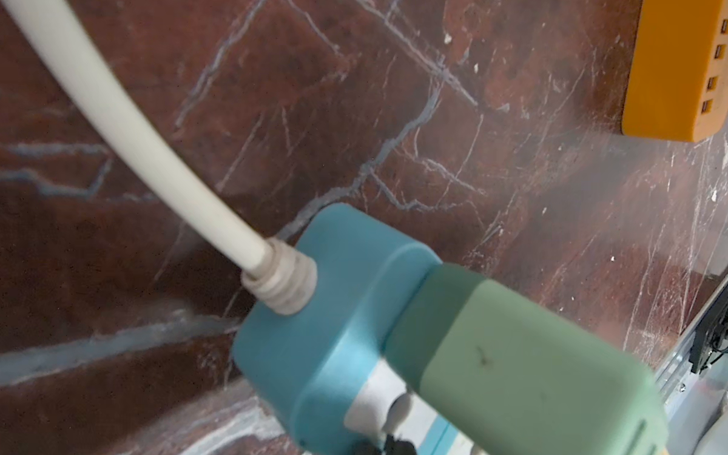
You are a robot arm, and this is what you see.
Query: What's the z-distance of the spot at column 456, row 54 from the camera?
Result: Somewhere near 0.121 m.
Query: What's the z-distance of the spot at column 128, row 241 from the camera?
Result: Somewhere near 0.083 m.
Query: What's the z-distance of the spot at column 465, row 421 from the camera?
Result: Somewhere near 0.071 m.
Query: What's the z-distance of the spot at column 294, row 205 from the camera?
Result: Somewhere near 0.103 m.
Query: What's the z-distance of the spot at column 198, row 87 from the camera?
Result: Somewhere near 0.084 m.
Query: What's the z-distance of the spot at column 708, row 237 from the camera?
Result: Somewhere near 0.368 m.
